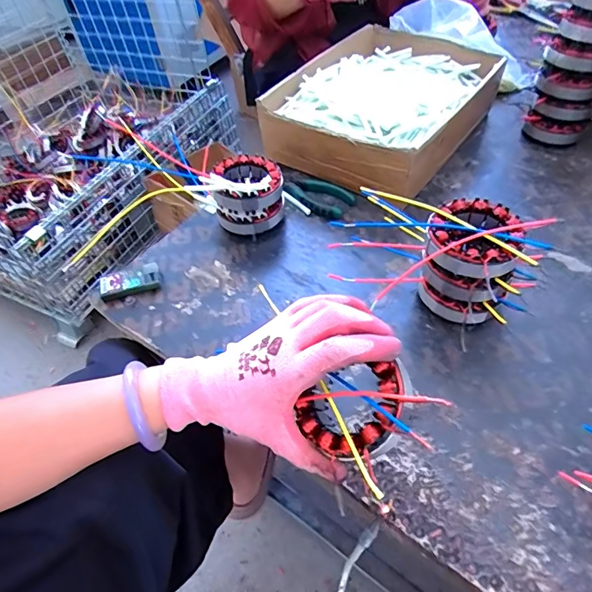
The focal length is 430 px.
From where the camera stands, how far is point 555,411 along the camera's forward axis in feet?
1.243

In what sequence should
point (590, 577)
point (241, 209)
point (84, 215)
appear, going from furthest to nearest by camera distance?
point (84, 215), point (241, 209), point (590, 577)

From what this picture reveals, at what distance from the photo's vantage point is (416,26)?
0.711 meters

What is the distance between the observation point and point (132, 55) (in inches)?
54.04

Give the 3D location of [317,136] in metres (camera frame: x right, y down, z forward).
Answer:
(0.028, -0.204, 0.549)

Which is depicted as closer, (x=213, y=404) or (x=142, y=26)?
(x=213, y=404)

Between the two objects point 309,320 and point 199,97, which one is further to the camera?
point 199,97

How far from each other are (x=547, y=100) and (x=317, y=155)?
33.9 cm

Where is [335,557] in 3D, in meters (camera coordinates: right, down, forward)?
(0.075, 0.489, 0.800)

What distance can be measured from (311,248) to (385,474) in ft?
0.905

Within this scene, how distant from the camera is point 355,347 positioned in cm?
28.0

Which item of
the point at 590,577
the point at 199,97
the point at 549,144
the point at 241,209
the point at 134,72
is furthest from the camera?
the point at 134,72

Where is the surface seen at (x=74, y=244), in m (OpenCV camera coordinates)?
(-0.531, -0.123, 1.026)

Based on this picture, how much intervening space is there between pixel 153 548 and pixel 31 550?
94 millimetres

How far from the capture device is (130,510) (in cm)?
34.9

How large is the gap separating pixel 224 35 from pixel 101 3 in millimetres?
451

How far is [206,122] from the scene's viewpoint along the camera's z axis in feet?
4.240

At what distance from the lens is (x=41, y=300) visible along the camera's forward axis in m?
1.062

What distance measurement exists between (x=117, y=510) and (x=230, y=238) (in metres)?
0.322

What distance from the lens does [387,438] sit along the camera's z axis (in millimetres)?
286

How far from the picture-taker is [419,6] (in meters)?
0.687

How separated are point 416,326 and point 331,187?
23.5 centimetres

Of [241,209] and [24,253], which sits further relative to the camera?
[24,253]
